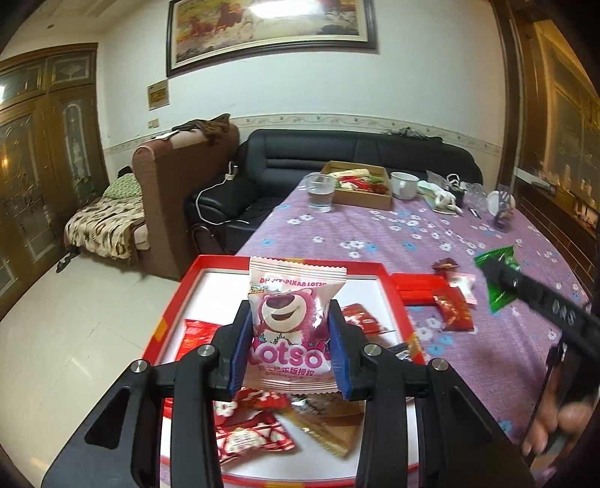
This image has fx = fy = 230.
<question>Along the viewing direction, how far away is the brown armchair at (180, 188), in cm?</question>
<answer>~122.2 cm</answer>
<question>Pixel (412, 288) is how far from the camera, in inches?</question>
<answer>~11.0 in</answer>
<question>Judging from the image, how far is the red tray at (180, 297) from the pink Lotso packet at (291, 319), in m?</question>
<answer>~0.200 m</answer>
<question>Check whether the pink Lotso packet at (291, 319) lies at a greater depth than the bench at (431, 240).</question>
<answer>no</answer>
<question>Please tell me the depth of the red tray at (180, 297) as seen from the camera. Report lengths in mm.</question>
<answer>~251 mm</answer>
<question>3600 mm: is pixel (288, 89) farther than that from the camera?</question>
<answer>no</answer>
